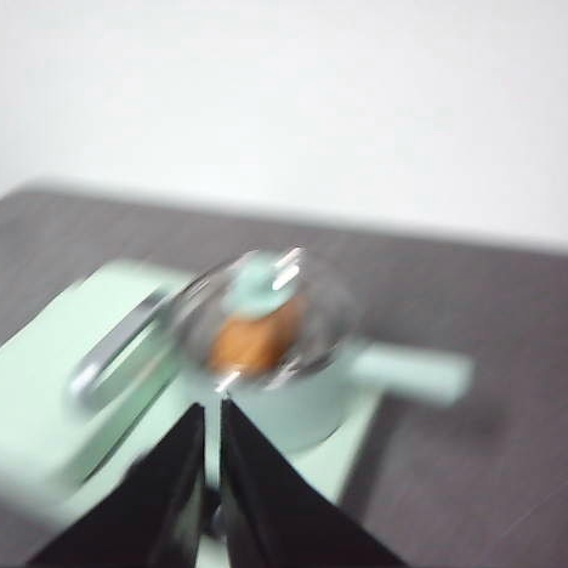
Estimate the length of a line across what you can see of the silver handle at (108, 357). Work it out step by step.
True size ≈ 10.6 cm
Opposite edges: (83, 403), (139, 303)
Size in pixels = √((139 - 83)² + (403 - 303)²) = 115 px
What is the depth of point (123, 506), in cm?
8.0
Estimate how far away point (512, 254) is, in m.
0.702
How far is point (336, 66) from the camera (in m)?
0.718
